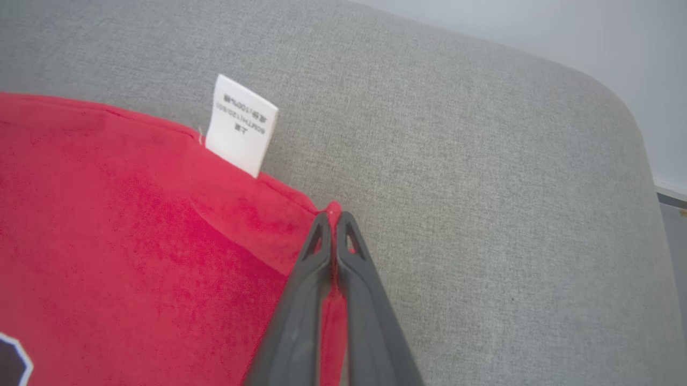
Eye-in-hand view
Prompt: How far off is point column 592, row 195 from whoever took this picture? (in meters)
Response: 0.198

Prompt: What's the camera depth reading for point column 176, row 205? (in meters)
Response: 0.144

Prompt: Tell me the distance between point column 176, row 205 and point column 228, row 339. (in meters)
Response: 0.077

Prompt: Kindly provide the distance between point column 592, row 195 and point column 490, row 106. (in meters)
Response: 0.106

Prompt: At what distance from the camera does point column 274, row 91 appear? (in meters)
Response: 0.176

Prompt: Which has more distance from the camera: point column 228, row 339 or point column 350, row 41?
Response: point column 350, row 41

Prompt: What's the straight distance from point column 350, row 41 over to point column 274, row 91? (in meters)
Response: 0.081

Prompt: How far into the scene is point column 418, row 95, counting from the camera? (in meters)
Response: 0.196

